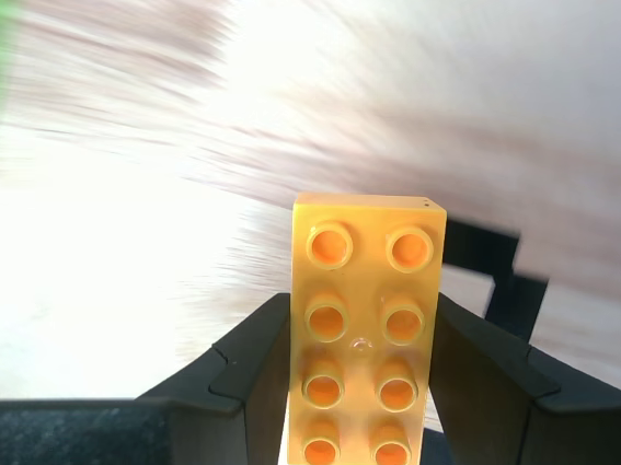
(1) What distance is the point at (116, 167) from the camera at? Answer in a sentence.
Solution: Measured from the camera, the point at (116, 167) is 17.8 centimeters away.
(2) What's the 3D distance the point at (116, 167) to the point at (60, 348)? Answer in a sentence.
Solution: Between the point at (116, 167) and the point at (60, 348), the distance is 8.4 centimeters.
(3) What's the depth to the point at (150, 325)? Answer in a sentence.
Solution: In camera coordinates, the point at (150, 325) has a depth of 18.3 centimeters.
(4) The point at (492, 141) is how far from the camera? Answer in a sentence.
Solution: The distance from the camera to the point at (492, 141) is 15.5 centimeters.
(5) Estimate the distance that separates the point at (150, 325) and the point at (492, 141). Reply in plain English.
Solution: Straight-line distance, the point at (150, 325) to the point at (492, 141): 15.4 centimeters.
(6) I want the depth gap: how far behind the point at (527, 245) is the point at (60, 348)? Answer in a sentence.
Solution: The distance from the camera to the point at (60, 348) minus the distance to the point at (527, 245) comes out to 3.3 centimeters.
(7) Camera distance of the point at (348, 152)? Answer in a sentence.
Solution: The camera is separated from the point at (348, 152) by 16.3 centimeters.
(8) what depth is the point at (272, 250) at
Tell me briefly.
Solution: The point at (272, 250) is at a depth of 17.2 centimeters.
